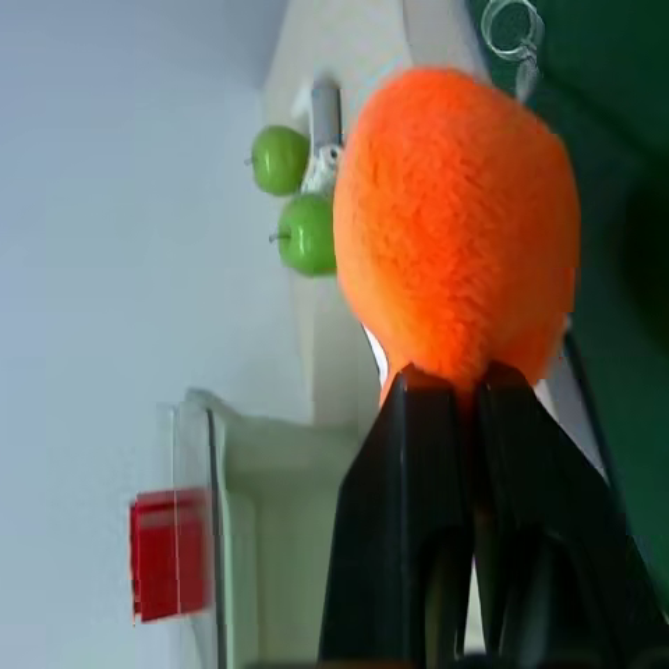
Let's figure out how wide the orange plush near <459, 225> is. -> around 4.3 cm
